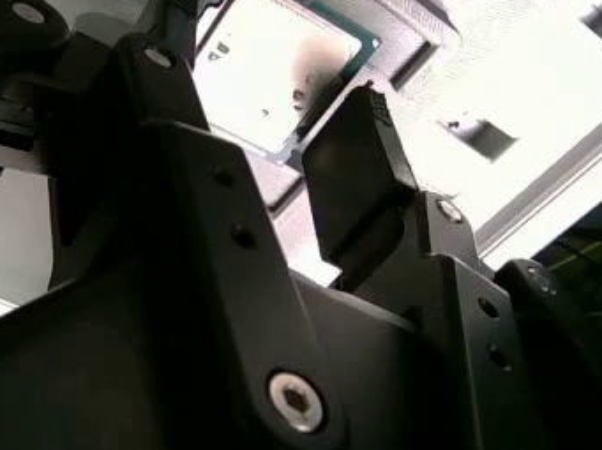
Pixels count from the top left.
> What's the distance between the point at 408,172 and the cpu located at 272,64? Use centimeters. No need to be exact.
4 cm
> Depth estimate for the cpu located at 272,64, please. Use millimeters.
146 mm
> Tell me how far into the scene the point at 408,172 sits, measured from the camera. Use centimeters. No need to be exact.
14 cm
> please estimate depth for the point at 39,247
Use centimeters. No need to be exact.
19 cm
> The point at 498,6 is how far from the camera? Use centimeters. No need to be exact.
16 cm
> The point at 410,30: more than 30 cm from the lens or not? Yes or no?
No
